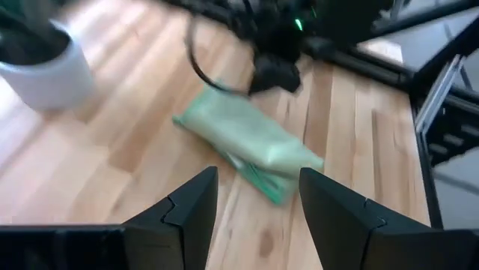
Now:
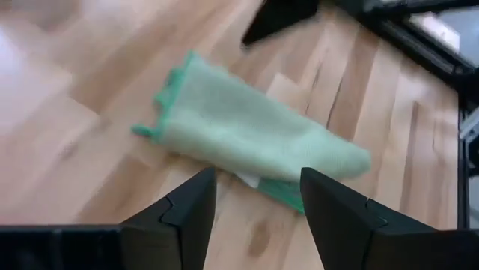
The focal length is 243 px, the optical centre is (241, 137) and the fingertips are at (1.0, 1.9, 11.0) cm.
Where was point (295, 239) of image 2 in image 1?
[292, 241]
